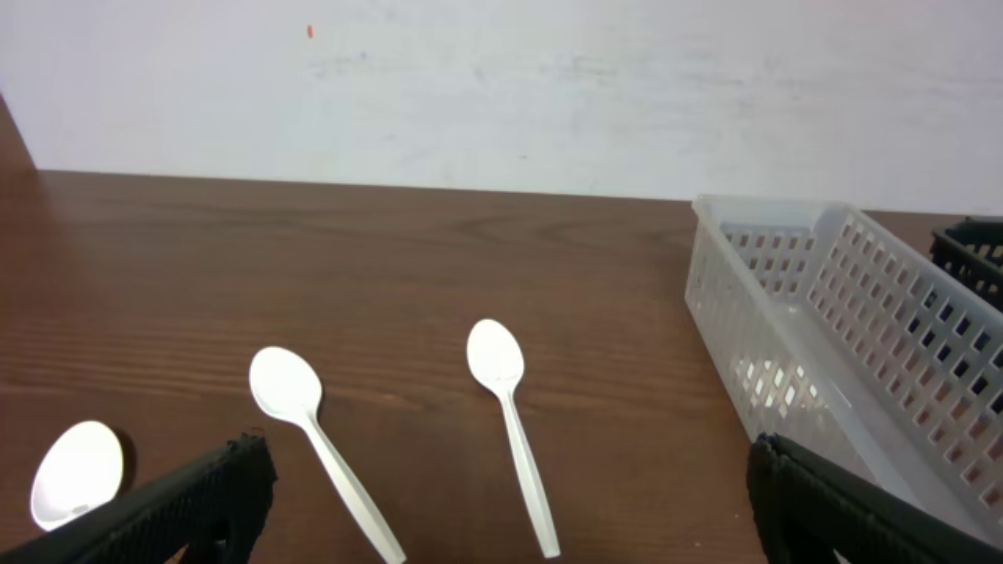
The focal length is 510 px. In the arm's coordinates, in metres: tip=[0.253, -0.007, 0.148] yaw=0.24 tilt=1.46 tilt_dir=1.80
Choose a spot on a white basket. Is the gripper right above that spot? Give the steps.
White basket: pixel (854, 342)
Where the gripper would land: below the image
Gap right in the image ≈ 0.259 m
Gap up in the image ≈ 0.221 m
Image right, in the arm's axes = (cos(yaw), sin(yaw)) = (cos(0.24), sin(0.24)) = (0.971, 0.238)
Image up, in the arm's axes = (-sin(yaw), cos(yaw)) = (-0.238, 0.971)
Move = gap right × image right + gap up × image up = 0.259 × (0.971, 0.238) + 0.221 × (-0.238, 0.971) = (0.199, 0.276) m
Target = tip + move = (0.253, -0.007) + (0.199, 0.276) = (0.452, 0.269) m
Distance to move = √(0.199² + 0.276²) = 0.340 m
Lined up (within 0.02 m)? 0.340 ≥ 0.02, so no
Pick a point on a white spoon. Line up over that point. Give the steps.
White spoon: pixel (79, 478)
Where the gripper would land: below the image
Gap right in the image ≈ -0.205 m
Gap up in the image ≈ 0.097 m
Image right, in the arm's axes = (cos(yaw), sin(yaw)) = (cos(0.24), sin(0.24)) = (0.971, 0.238)
Image up, in the arm's axes = (-sin(yaw), cos(yaw)) = (-0.238, 0.971)
Move = gap right × image right + gap up × image up = -0.205 × (0.971, 0.238) + 0.097 × (-0.238, 0.971) = (-0.222, 0.045) m
Target = tip + move = (0.253, -0.007) + (-0.222, 0.045) = (0.031, 0.038) m
Distance to move = √((-0.222)² + 0.045²) = 0.227 m
Lined up before the move (within 0.02 m)? 0.227 ≥ 0.02, so no
